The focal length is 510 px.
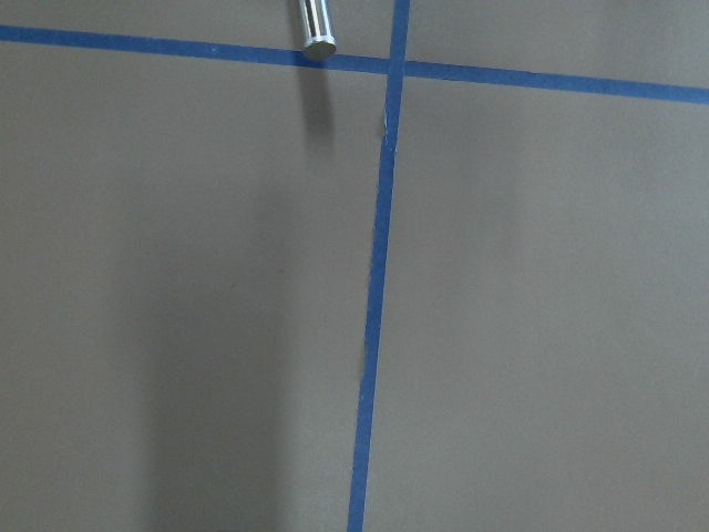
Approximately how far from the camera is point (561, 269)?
33.4cm

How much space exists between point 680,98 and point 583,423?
0.223 metres

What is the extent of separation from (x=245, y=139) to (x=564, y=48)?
0.216 m

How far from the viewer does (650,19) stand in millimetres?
334

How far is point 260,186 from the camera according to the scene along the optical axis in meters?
0.331

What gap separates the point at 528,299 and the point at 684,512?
17.5 centimetres

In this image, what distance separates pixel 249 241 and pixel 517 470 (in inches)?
9.06

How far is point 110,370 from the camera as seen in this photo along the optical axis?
0.331m

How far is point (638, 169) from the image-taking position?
0.334m

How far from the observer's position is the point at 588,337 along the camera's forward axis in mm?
335

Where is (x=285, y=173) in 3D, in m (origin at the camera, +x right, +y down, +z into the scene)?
(-0.046, -0.059, 0.332)

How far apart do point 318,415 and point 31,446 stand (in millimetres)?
187

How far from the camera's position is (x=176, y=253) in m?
0.331

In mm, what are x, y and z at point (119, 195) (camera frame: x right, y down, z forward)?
(-153, -44, 330)

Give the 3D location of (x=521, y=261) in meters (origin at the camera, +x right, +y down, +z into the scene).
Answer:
(0.108, -0.002, 0.334)

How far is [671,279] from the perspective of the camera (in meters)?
0.335

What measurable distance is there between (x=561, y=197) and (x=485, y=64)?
9.9 cm

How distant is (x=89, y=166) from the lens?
330 millimetres
